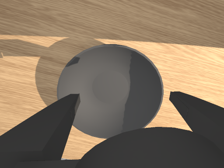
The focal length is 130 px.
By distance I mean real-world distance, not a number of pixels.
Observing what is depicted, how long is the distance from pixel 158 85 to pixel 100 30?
14.8 cm

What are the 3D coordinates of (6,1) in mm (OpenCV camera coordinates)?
(-179, -139, 214)

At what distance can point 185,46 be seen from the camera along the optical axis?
0.250 m

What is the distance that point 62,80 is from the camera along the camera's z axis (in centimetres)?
22.1

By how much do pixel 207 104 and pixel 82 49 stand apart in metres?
0.216

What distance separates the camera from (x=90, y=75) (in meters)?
0.262

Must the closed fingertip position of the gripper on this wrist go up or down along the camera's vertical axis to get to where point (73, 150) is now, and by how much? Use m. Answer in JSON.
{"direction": "down", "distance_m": 0.171}

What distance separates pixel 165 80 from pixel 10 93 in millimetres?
342

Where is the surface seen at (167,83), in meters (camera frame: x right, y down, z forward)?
(0.122, -0.001, 0.280)

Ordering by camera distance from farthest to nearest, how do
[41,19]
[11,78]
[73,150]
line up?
1. [73,150]
2. [11,78]
3. [41,19]

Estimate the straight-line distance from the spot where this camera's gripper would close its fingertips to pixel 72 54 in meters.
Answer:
0.168

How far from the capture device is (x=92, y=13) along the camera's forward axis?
224 millimetres

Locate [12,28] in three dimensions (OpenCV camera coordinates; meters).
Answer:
(-0.180, -0.101, 0.230)

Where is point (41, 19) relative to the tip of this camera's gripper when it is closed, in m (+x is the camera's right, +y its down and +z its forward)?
(-0.139, -0.127, 0.097)

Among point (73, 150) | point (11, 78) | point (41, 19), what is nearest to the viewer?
point (41, 19)

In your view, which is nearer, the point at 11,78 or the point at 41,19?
the point at 41,19

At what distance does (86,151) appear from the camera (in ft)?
1.158

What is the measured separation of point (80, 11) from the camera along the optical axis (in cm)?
22.3

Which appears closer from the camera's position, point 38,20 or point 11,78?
point 38,20

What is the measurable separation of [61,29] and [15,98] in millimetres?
189

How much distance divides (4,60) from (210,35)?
15.94 inches

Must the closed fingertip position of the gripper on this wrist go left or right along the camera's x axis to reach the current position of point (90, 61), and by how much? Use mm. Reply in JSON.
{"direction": "left", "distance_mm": 53}

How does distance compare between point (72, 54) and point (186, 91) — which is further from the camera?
point (186, 91)

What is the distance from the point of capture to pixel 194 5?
0.223 metres

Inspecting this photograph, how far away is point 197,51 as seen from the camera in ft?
0.835

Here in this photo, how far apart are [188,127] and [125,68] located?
0.765 ft

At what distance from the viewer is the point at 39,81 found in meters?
0.270
